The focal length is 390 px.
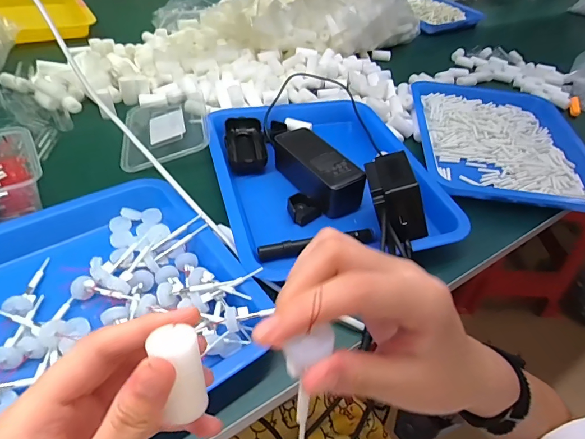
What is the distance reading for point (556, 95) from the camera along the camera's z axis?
71.8 cm

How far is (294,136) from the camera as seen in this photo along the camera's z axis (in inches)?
19.67

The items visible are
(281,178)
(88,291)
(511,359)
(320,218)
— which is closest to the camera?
(511,359)

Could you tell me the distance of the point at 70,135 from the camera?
561mm

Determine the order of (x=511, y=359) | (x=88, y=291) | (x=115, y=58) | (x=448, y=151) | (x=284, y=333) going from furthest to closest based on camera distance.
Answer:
(x=115, y=58) > (x=448, y=151) > (x=88, y=291) > (x=511, y=359) > (x=284, y=333)

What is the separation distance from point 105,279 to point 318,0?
0.638 meters

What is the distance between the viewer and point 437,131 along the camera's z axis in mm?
599

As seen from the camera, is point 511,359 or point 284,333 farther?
point 511,359

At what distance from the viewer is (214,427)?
0.614ft

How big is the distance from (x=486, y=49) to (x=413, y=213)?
71.7cm

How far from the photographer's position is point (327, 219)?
0.464 meters

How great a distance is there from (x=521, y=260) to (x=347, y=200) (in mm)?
1299

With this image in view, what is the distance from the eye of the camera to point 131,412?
0.154 meters

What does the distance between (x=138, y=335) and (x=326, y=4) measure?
72.9 centimetres

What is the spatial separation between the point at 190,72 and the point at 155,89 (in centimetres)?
7.6

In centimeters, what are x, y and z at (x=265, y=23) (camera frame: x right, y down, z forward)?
(-4.9, -36.3, 72.1)

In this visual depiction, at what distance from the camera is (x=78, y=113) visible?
0.603m

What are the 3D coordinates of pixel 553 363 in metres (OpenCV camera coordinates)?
(0.928, 0.510, 1.289)

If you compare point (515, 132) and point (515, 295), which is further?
point (515, 295)

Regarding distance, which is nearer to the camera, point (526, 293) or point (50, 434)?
point (50, 434)

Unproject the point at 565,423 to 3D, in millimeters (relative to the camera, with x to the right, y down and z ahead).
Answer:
(227, 169, 301)

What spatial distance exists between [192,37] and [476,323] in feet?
3.915

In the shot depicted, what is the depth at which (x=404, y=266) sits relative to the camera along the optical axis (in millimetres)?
177
